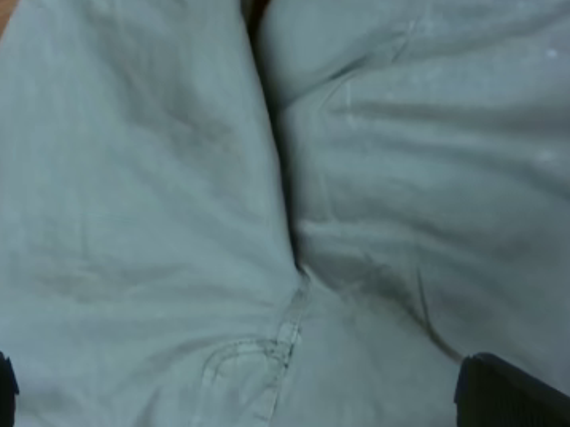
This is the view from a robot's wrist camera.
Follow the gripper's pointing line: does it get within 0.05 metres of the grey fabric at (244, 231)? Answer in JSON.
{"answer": false}
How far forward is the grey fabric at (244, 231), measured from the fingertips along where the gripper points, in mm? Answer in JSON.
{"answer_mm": 188}
